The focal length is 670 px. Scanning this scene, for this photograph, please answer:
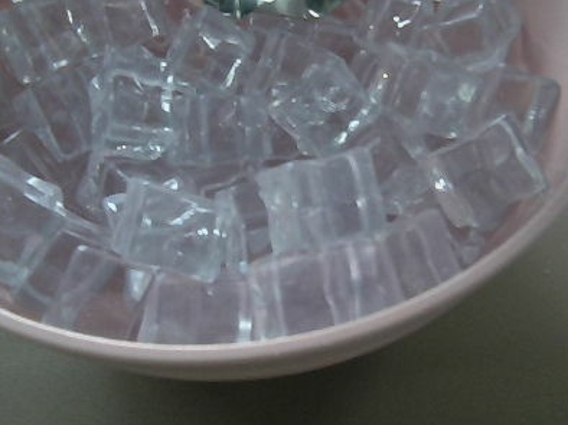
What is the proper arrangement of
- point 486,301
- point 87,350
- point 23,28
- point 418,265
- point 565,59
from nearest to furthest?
point 87,350 → point 418,265 → point 565,59 → point 23,28 → point 486,301

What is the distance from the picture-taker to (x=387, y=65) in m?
0.208

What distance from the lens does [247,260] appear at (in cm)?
15.7

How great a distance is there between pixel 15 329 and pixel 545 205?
0.105 m

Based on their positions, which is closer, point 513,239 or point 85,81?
point 513,239

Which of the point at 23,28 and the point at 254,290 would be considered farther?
the point at 23,28

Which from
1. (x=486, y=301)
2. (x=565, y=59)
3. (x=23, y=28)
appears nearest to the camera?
(x=565, y=59)

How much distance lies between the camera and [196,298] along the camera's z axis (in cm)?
14.7

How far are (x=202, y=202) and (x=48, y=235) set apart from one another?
0.120 feet

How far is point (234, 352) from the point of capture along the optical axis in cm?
12.2

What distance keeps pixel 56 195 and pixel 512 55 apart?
13.5cm

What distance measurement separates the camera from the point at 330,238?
0.503 ft

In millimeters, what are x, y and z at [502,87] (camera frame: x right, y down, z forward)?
(63, -36, 190)

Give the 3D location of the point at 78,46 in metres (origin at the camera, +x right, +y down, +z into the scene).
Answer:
(-0.064, -0.052, 0.210)

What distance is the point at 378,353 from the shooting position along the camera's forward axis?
8.84 inches

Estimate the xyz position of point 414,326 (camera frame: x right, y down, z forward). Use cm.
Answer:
(2.7, 2.4, 13.9)

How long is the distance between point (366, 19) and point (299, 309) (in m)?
0.115

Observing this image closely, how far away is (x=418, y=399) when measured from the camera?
8.52 inches

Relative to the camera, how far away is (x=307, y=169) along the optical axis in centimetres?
16.7

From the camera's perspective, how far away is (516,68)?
194mm

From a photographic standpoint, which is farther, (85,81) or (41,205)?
(85,81)

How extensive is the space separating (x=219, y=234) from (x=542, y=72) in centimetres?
10.4

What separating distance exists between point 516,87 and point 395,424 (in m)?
0.110
